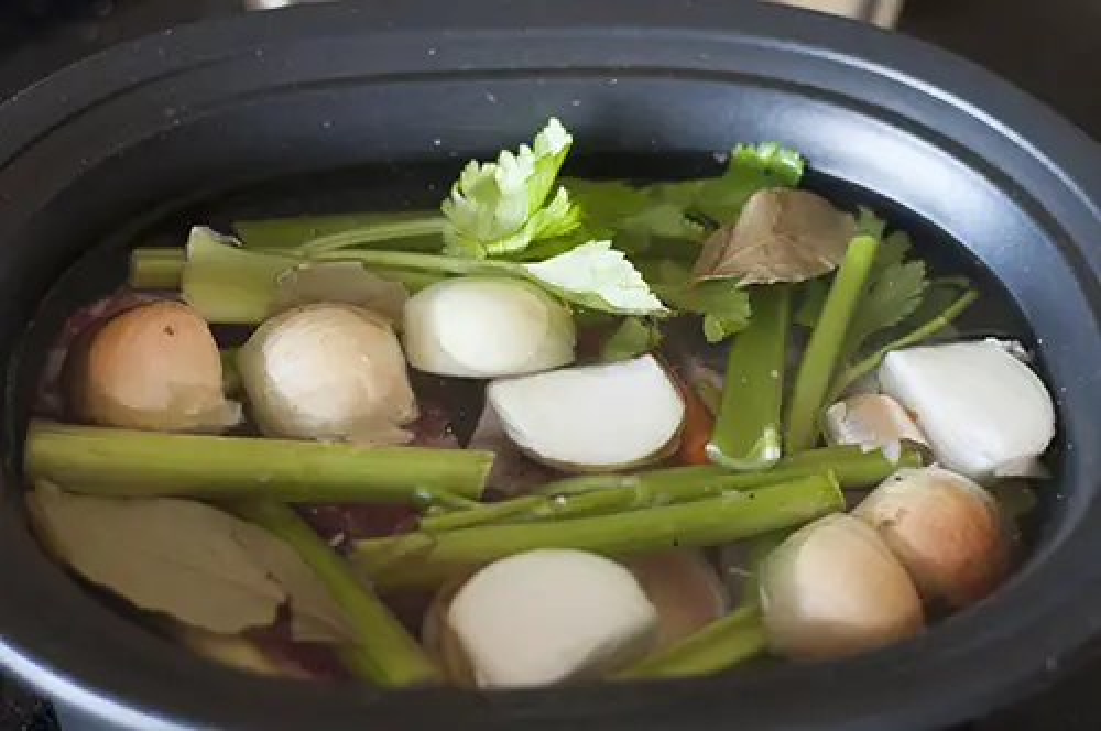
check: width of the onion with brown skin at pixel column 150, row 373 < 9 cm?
yes
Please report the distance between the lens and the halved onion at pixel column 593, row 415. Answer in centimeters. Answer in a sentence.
Along the camera's viewing axis, the halved onion at pixel column 593, row 415 is 79.2 cm out.
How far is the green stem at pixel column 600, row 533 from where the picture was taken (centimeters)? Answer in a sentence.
The range from the camera to the green stem at pixel column 600, row 533 is 75.2 cm.
